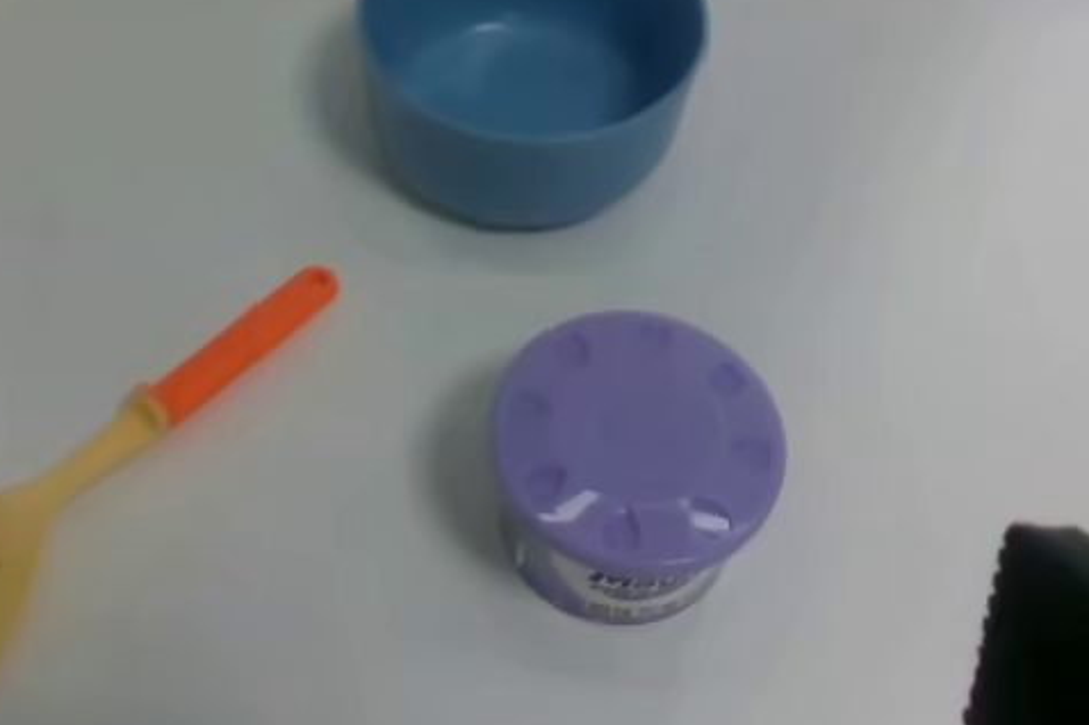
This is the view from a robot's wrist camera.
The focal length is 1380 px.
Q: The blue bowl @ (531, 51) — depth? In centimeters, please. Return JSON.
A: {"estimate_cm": 50.1}
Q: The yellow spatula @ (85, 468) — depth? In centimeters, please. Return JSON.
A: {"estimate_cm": 40.3}
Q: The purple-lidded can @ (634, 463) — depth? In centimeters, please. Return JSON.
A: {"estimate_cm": 35.1}
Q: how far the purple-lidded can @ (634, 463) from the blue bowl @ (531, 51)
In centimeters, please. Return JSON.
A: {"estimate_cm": 19.8}
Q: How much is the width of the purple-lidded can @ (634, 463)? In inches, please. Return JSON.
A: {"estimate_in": 2.9}
